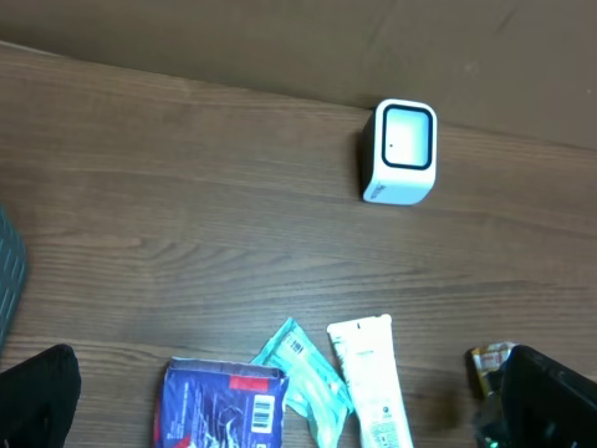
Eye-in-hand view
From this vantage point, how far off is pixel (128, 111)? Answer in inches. 21.5 in or so.
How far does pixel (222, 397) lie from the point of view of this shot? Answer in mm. It's about 378 mm away.
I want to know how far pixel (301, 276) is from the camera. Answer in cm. The camera is 51.3 cm from pixel (301, 276).
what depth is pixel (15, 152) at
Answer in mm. Its depth is about 486 mm.
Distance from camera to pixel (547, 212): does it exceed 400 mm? Yes
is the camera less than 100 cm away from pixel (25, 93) Yes
